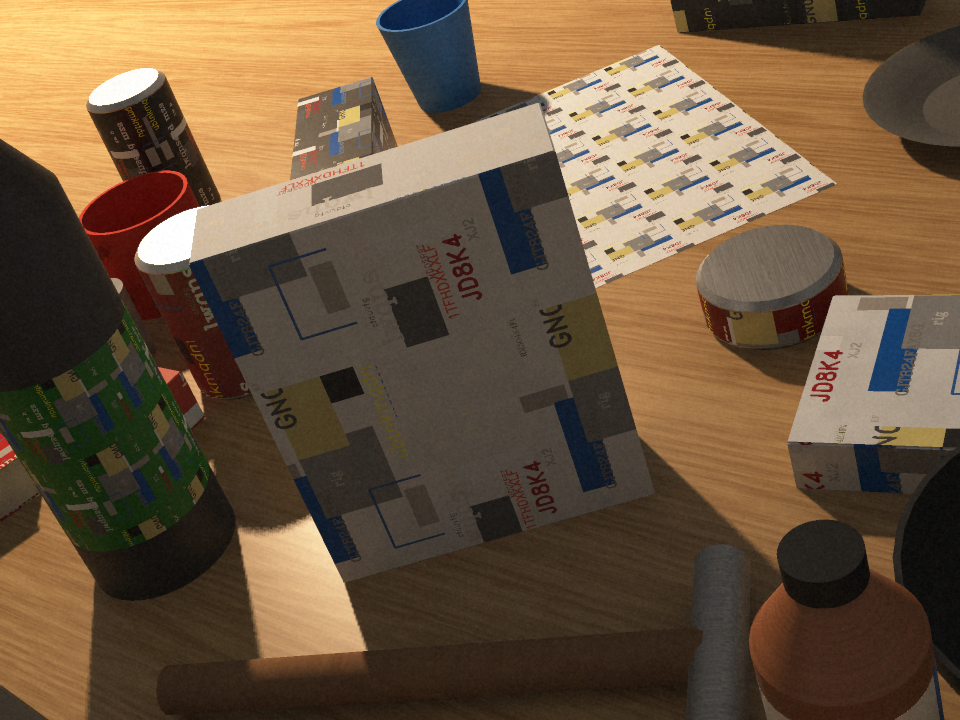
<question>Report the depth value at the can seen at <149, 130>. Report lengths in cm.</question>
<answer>109.6 centimeters</answer>
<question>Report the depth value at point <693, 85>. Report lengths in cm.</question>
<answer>110.0 centimeters</answer>
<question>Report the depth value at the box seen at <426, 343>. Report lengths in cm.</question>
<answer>67.8 centimeters</answer>
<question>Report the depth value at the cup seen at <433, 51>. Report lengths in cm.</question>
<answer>115.1 centimeters</answer>
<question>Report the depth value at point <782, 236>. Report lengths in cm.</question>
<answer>83.9 centimeters</answer>
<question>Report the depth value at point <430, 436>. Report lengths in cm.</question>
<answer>71.0 centimeters</answer>
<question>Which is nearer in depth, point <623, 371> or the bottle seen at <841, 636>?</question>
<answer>the bottle seen at <841, 636></answer>
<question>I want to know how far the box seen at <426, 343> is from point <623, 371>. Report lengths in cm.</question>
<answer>19.5 centimeters</answer>
